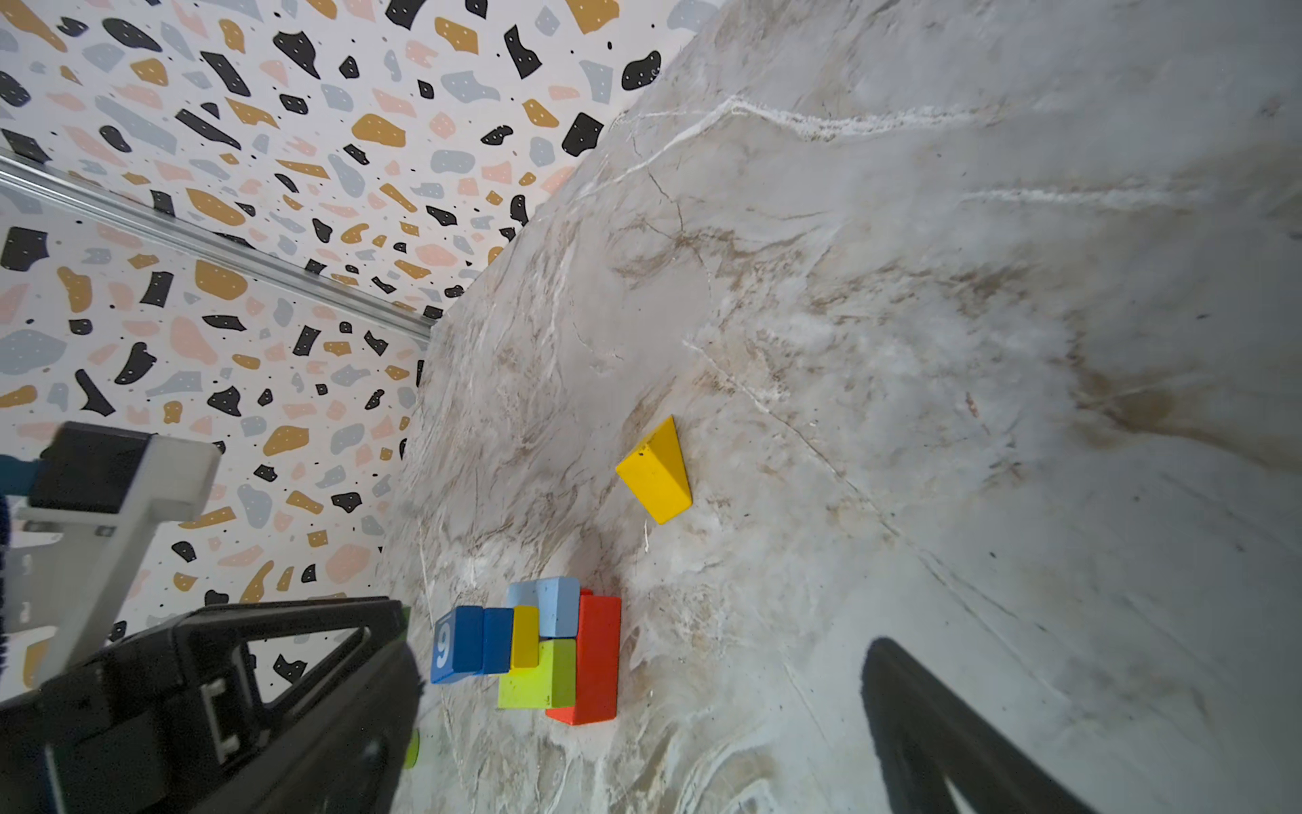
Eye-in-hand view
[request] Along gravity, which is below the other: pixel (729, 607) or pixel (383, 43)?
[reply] pixel (729, 607)
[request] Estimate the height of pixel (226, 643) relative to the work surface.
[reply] 17.9 cm
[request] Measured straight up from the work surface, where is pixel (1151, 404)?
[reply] 0.0 cm
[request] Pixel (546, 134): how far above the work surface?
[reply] 3.1 cm
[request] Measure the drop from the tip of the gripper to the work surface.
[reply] 12.0 cm
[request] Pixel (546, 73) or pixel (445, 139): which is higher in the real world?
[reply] pixel (445, 139)
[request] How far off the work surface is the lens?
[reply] 19.1 cm
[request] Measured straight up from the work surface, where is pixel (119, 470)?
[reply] 22.8 cm
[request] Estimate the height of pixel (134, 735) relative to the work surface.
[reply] 19.5 cm
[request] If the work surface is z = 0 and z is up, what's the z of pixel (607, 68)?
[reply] 2.4 cm
